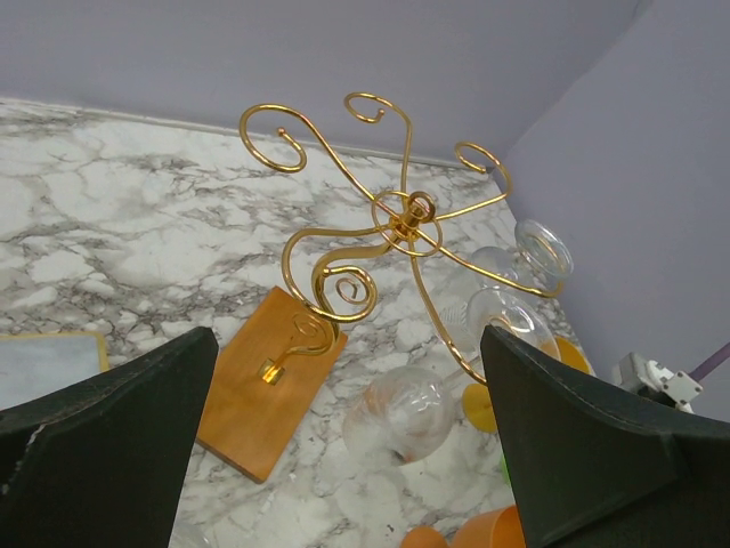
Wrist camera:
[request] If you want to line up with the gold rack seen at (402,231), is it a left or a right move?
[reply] Pretty sure it's right.
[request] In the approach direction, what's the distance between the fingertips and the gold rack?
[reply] I'd say 14.1 centimeters.
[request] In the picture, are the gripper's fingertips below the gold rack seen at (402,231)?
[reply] Yes.
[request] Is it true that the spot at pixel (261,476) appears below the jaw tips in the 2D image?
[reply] Yes.
